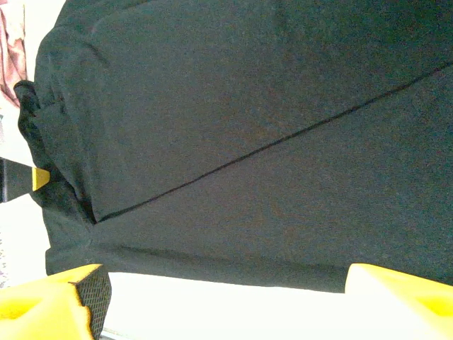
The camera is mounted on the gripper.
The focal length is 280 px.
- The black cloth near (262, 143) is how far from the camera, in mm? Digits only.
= 218
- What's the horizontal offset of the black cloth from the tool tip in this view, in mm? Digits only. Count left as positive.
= -28
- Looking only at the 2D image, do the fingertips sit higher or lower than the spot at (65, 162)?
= lower
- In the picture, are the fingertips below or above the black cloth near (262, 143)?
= below
